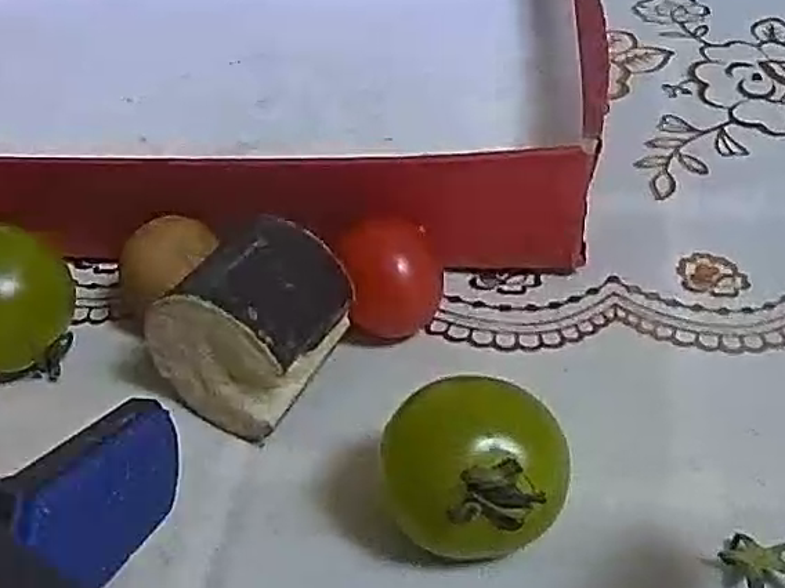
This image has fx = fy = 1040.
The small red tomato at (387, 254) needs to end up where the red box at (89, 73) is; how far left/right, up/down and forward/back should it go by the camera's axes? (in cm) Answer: left by 11.7, up by 5.0 and forward by 11.0
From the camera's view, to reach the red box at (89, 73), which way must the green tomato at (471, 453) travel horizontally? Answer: left
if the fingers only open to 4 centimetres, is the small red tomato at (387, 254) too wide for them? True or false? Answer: False
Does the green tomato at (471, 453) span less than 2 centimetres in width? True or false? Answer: False
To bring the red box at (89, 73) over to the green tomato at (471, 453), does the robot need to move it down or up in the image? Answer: down
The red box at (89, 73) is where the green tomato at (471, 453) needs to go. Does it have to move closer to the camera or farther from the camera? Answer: farther
